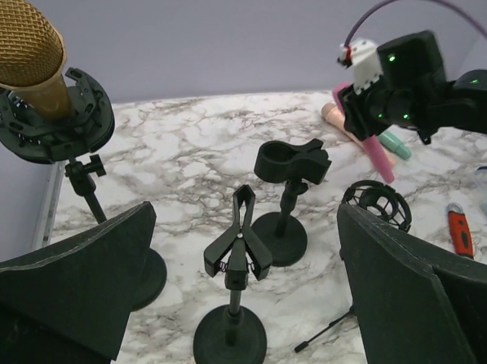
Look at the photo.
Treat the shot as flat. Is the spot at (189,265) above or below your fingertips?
In the shot, the spot at (189,265) is below the fingertips.

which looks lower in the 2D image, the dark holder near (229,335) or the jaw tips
In the 2D image, the dark holder near (229,335) appears lower than the jaw tips.

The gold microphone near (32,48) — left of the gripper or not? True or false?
True.

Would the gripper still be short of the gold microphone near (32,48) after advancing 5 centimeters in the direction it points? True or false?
True.

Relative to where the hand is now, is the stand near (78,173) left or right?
Easy: left.

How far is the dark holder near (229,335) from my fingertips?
About 34.8 centimeters.

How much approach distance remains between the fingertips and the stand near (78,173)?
Approx. 12.2 centimeters.

